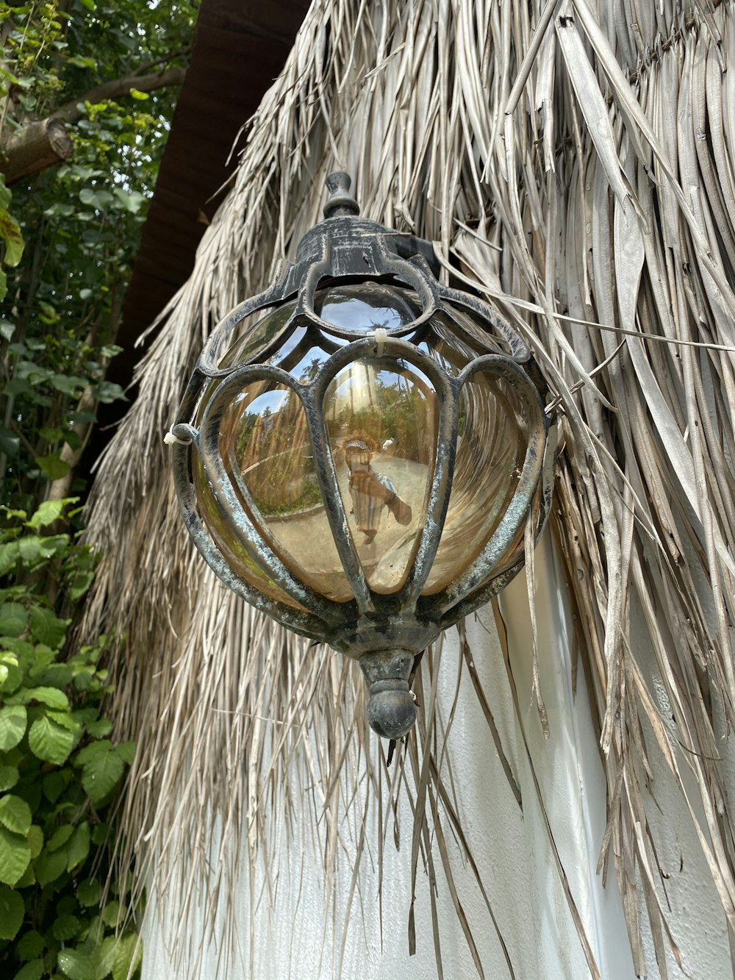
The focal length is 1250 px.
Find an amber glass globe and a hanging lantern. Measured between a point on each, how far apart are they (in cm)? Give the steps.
Amber glass globe: pixel (363, 444), depth ≈ 82.7 cm
Hanging lantern: pixel (363, 452), depth ≈ 82.7 cm
Difference across the image ≈ 0.5 cm
Depth difference = 82.7 − 82.7 = 0.0 cm
Distance = √(difference across the image² + depth difference²) = √(0.5² + 0.0²) = 0.5 cm
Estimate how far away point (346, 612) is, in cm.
84.3
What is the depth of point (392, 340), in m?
0.823
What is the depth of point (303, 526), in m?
0.839
